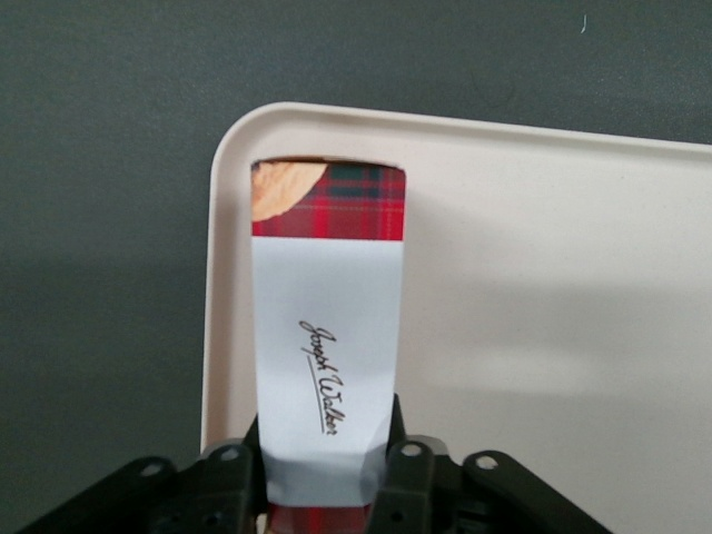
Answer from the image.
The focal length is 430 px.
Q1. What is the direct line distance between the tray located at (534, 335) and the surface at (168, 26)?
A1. I get 221 mm.

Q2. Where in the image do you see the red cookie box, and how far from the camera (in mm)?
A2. (325, 335), 116 mm

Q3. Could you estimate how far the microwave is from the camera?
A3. No microwave in view, so I can't say.

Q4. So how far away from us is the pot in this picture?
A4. The camera can't see the pot from here.

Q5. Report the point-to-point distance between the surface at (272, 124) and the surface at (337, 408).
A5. Best guess: 132 mm.

